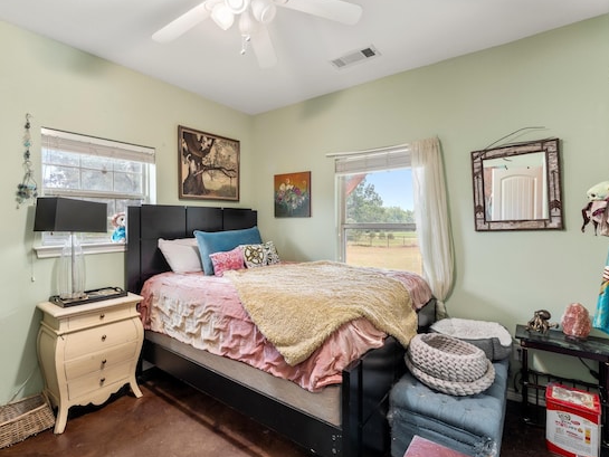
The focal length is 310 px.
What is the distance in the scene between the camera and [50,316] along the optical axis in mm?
2015

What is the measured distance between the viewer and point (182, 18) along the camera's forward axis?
1.65 meters

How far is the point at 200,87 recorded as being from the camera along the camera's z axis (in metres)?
3.12

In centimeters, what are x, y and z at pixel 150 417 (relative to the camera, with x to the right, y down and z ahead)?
(-107, 131, 212)

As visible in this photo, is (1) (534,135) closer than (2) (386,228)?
Yes

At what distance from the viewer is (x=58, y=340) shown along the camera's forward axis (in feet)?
6.22

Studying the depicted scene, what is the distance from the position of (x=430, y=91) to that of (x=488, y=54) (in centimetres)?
47

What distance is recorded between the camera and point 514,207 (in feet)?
8.15

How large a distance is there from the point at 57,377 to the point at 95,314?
410mm

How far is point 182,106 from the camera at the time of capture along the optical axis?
10.3 ft

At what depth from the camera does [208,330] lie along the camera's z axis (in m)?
1.98

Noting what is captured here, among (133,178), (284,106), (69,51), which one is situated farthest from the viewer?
(284,106)

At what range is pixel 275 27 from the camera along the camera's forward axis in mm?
2139

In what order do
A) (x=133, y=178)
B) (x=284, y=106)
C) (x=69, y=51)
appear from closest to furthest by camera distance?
(x=69, y=51), (x=133, y=178), (x=284, y=106)

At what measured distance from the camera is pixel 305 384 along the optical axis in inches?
59.5

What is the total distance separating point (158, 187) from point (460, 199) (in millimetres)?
2741

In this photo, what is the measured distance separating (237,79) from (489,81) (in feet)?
7.14

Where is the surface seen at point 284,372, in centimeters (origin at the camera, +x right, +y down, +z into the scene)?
(-11, 73, 159)

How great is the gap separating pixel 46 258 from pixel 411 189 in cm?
309

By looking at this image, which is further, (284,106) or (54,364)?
(284,106)

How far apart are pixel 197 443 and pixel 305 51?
9.40 feet

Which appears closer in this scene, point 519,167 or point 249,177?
point 519,167

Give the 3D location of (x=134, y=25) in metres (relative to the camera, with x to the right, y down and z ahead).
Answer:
(-1.19, -1.42, 2.08)
